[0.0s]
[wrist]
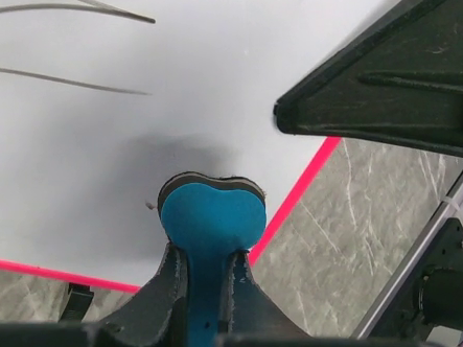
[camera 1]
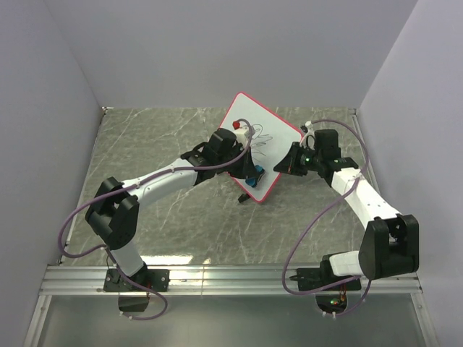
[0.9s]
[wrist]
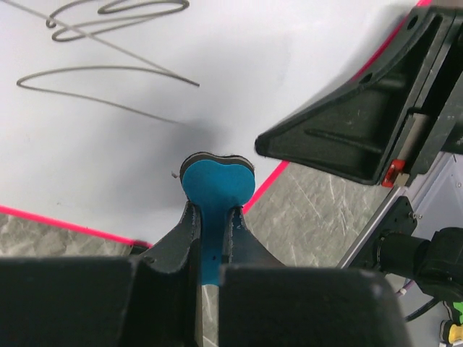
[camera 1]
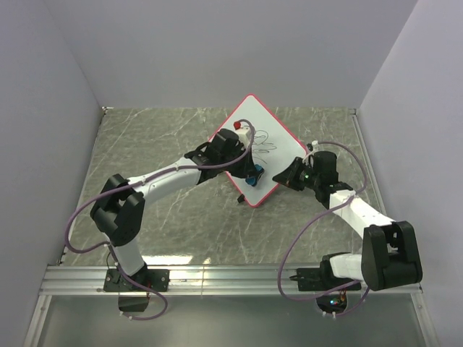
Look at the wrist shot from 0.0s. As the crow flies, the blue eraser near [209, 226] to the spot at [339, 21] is 8.3 cm.
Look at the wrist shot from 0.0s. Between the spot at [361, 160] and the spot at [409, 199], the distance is 9.0 cm.
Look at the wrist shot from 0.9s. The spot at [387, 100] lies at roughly 16.4 cm from the camera.
